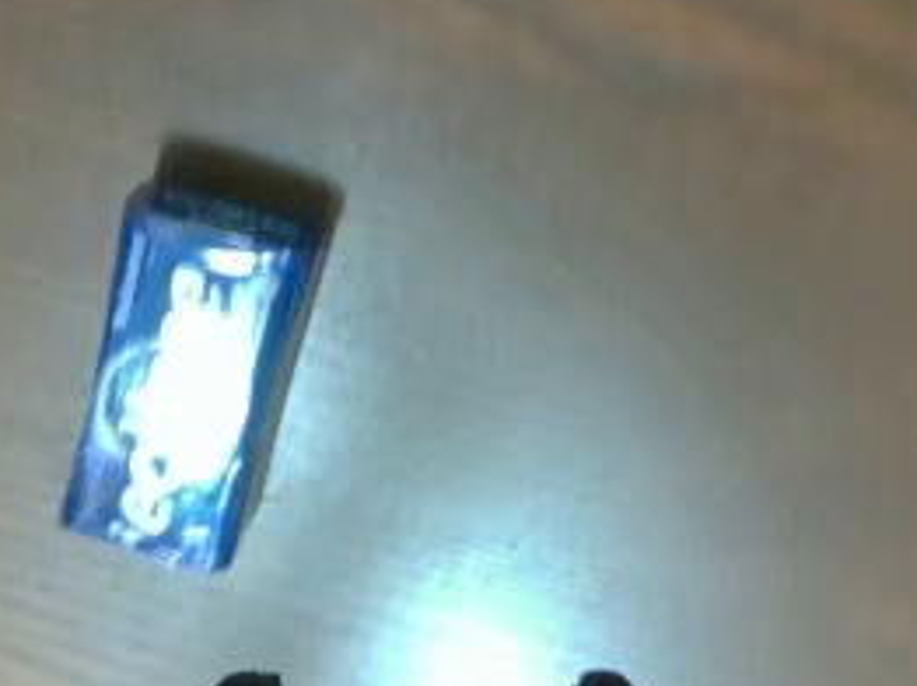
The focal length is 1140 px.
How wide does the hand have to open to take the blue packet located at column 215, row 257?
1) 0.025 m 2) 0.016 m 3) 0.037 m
3
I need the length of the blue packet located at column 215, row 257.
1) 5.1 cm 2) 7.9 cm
2
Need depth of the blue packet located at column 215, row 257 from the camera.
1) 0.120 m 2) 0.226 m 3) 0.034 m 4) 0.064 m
2
